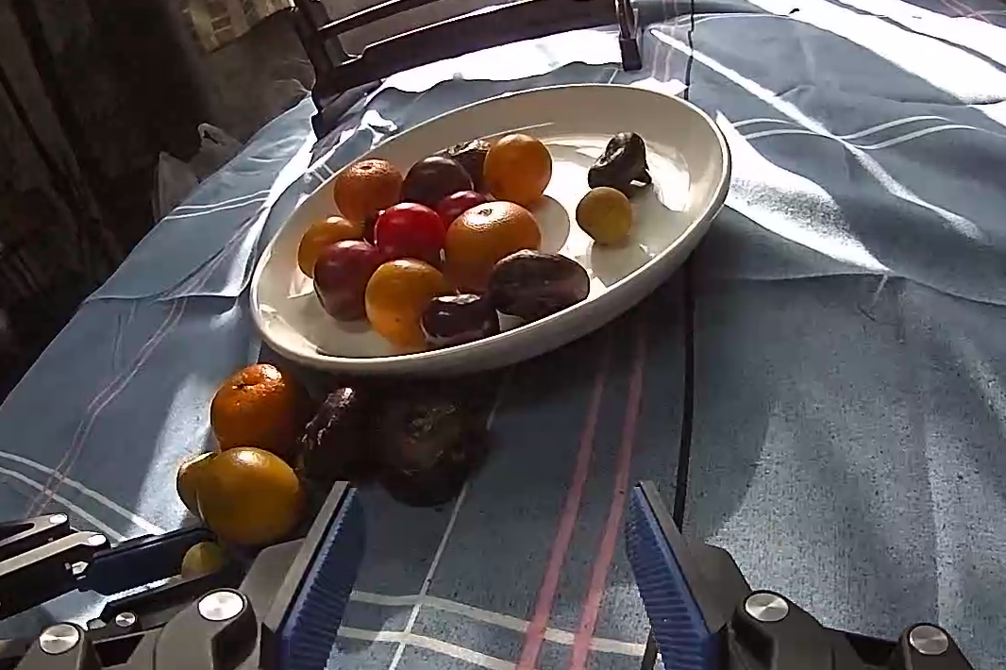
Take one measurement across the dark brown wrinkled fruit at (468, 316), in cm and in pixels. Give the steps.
Real size ~ 2.9 cm
Edges: (421, 326), (495, 311)
Apparent size = sqrt((495 - 421)**2 + (326 - 311)**2) = 76 px
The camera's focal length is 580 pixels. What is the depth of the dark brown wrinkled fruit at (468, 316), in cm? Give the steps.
Depth = focal length * real size / apparent size = 580 * 2.9 / 76 = 22.1 cm
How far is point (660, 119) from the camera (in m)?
0.306
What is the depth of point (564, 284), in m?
0.214
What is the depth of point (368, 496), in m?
0.207
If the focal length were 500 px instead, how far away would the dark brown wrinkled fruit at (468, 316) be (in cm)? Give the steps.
Depth = focal length * real size / apparent size = 500 * 2.9 / 76 = 19.1 cm
